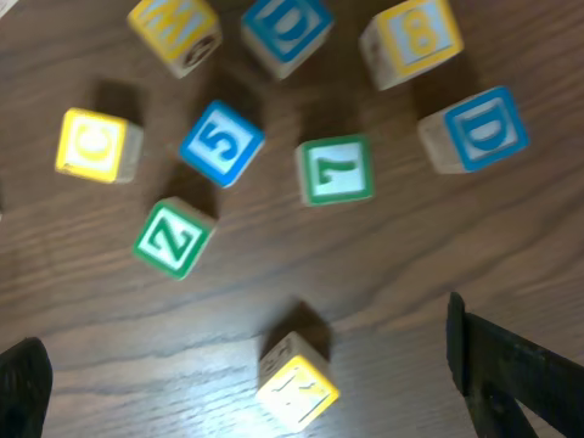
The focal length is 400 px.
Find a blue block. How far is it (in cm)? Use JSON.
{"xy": [223, 144], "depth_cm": 18.7}
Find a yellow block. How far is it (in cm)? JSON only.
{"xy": [93, 129], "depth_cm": 19.0}
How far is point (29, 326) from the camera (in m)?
0.233
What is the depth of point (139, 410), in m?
0.235
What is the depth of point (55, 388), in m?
0.236
